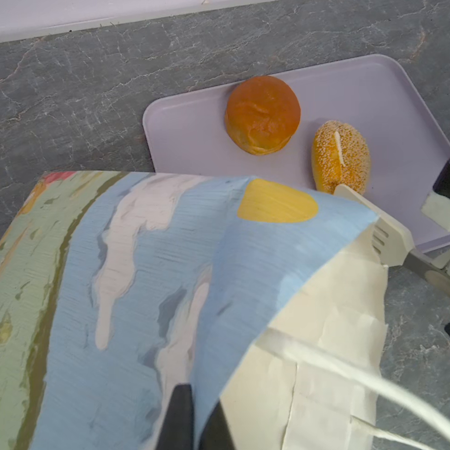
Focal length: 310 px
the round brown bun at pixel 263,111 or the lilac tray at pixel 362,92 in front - The round brown bun.
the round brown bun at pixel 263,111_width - 3.4 inches.
